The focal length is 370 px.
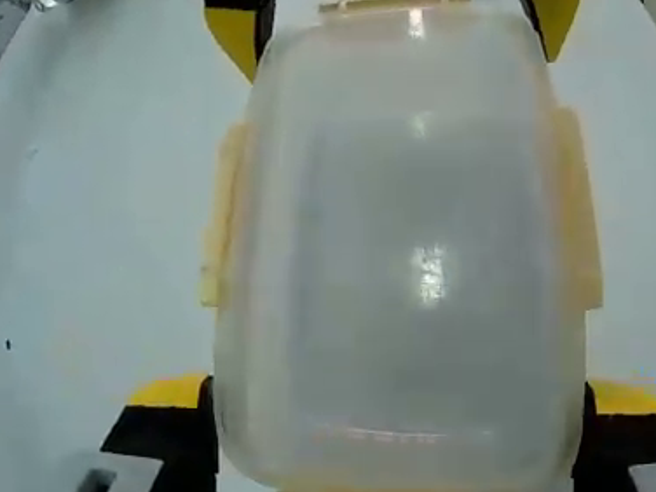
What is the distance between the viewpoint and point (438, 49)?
124 mm

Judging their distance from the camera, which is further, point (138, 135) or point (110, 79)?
point (110, 79)

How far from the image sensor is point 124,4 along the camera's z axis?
349 mm

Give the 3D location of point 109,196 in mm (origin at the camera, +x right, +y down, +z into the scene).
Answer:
(-173, -33, 250)

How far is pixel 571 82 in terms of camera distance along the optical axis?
0.539 ft

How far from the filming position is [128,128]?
0.26 metres

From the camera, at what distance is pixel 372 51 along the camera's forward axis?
0.435 feet

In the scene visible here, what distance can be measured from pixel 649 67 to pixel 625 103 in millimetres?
47

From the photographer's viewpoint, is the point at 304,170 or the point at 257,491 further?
the point at 257,491

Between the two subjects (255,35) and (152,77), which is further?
(152,77)

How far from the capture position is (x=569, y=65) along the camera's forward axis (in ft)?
0.55

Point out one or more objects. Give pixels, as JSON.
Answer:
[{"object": "container", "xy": [398, 252]}]

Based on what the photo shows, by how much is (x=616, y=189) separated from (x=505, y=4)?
0.15 m

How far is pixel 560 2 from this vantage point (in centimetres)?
8.3

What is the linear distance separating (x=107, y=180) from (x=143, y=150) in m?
0.04

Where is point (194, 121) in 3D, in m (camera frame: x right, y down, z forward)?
(-0.097, -0.083, 0.237)

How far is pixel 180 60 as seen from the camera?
0.26 m

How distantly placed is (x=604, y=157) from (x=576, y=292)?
11.6cm
